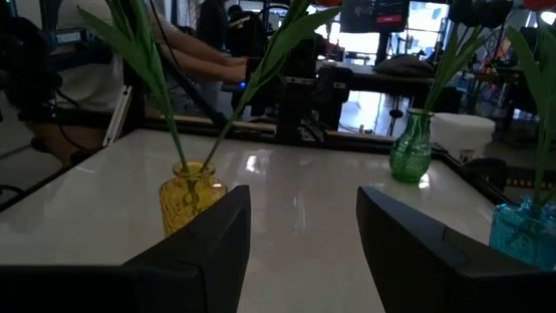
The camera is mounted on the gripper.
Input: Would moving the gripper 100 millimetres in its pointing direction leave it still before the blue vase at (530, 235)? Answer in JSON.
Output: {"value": true}
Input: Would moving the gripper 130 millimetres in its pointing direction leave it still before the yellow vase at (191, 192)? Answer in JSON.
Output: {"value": true}
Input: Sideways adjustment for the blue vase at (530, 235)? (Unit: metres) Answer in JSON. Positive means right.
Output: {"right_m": 0.253}
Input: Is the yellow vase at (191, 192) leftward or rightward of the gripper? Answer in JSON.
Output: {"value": "left"}
